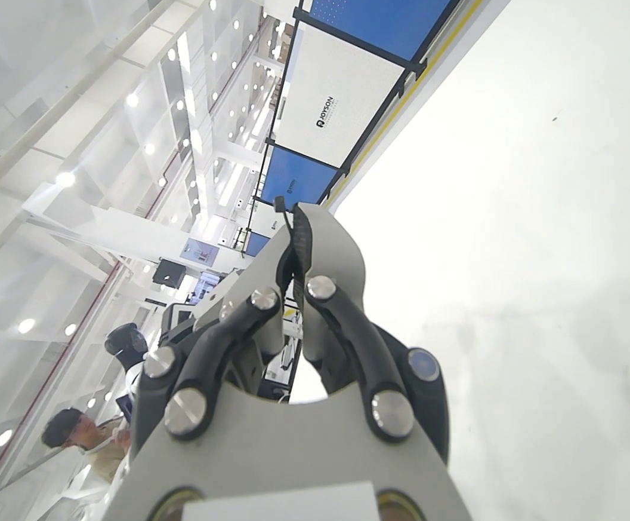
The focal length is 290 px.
(1) Going by depth from the camera, is the spot at pixel (321, 171) the nearer one relative to the spot at pixel (355, 188)?
(a) No
(b) Yes
Solution: a
(2) depth check: the spot at pixel (221, 171) beyond the spot at pixel (549, 427)?
(a) No
(b) Yes
Solution: b
(3) Camera distance of the spot at pixel (381, 162)?
(a) 11.5 cm
(b) 24.8 cm
(c) 53.3 cm
Solution: c
(4) What's the distance from my viewpoint to the spot at pixel (546, 257)?
(a) 72.1 cm
(b) 37.2 cm
(c) 19.2 cm
Solution: c
(5) Depth of the spot at pixel (73, 15) from the viewer?
(a) 437.9 cm
(b) 208.2 cm
Solution: a
(6) Measure the spot at pixel (355, 188) to the spot at pixel (549, 427), straight line.
(a) 19.3 cm
(b) 32.5 cm
(c) 54.7 cm
(d) 92.1 cm
Solution: c
